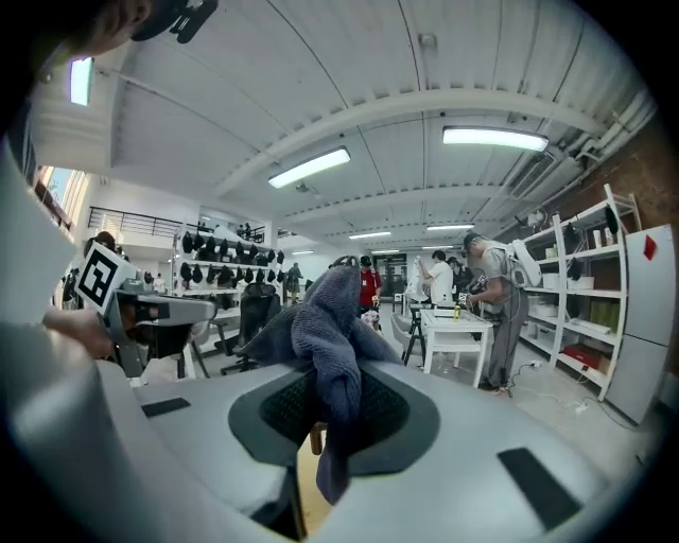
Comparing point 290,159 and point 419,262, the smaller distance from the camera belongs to point 290,159.
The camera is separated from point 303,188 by 7.2 ft.
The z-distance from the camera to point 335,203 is 11.5 ft.
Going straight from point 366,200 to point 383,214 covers 3.3 ft.
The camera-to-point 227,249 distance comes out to 7.5 ft.
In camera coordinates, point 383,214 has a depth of 13.3 ft.
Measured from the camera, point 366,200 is 10.6 ft away.
